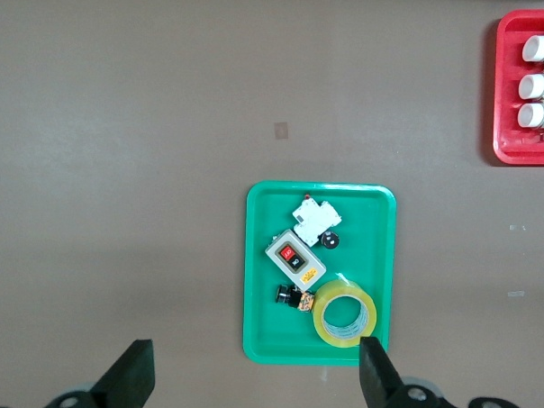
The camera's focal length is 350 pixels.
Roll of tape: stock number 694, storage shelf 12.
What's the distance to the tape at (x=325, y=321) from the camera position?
64 centimetres
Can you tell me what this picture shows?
A green tray holding a roll of yellow tape, a grey box with a red and black switch and a few small parts sits on a grey surface, with part of a red tray holding white-topped items at the right and dark gripper fingers at the bottom.
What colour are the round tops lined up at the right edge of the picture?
The round tops are white.
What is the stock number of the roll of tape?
The roll of tape's stock number is 694.
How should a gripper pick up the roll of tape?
Grip the ring wall gently, one finger inside the hole.
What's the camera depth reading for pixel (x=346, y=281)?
63 centimetres
